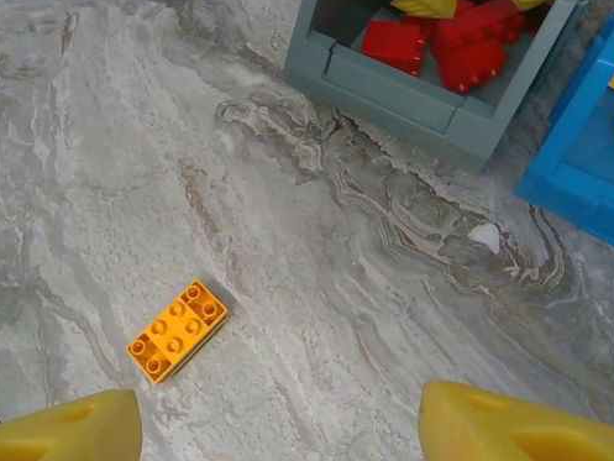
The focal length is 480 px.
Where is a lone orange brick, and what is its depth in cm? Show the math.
Pixel: (177, 329)
Edges: (142, 368), (214, 296)
Size in pixels = sqrt((214 - 142)^2 + (368 - 296)^2) = 102 px
Physical size ≈ 6.3 cm
Distance = focal length * physical size / size in pixels = 480 * 6.3 / 102 = 29.6 cm
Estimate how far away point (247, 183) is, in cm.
36.1
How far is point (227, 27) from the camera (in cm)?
42.4
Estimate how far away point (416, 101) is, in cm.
30.3
